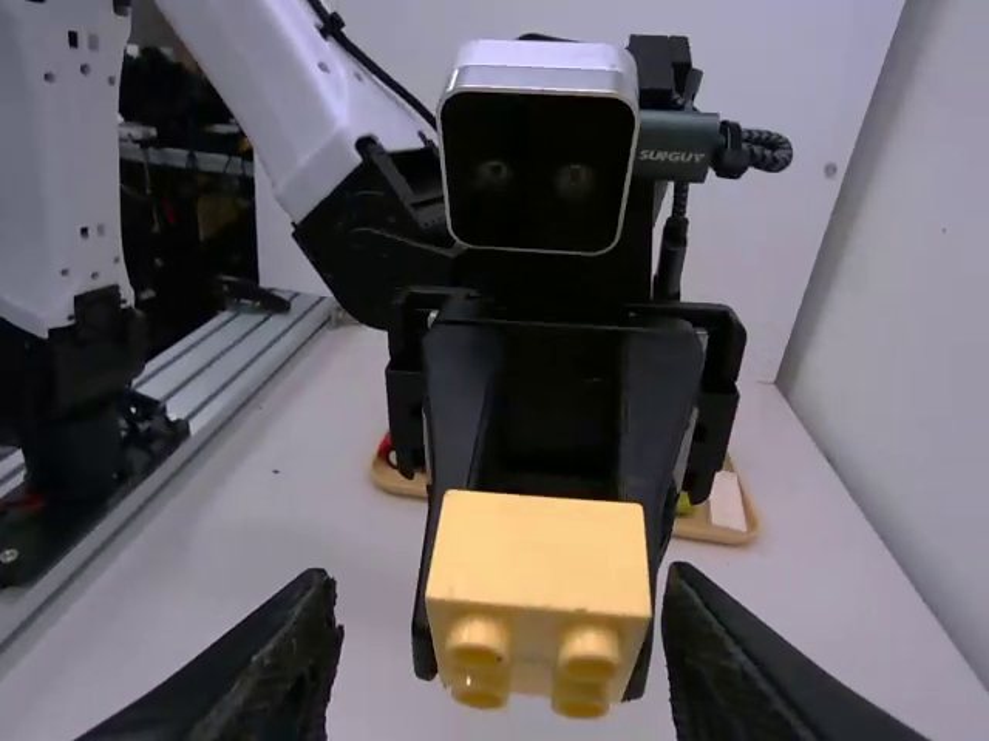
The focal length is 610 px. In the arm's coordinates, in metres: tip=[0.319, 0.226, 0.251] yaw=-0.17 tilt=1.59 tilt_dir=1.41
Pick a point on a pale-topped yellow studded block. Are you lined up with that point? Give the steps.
Pale-topped yellow studded block: at (536, 587)
Spot straight below the gripper: (500, 599)
Error right in the image: about 0.004 m
Error up in the image: about -0.005 m
Image right, in the arm's axes = (cos(yaw), sin(yaw)) = (cos(-0.17), sin(-0.17)) = (0.986, -0.169)
Image up, in the arm's axes = (-sin(yaw), cos(yaw)) = (0.169, 0.986)
Move = error right * image right + error up * image up = 0.004 * (0.986, -0.169) + (-0.005) * (0.169, 0.986) = (0.003, -0.006) m
Target = tip + move = (0.319, 0.226) + (0.003, -0.006) = (0.322, 0.220) m
Length of the move = sqrt(0.003^2 + (-0.006)^2) = 0.007 m
Lined up (within 0.02 m)? 0.007 < 0.02, so yes
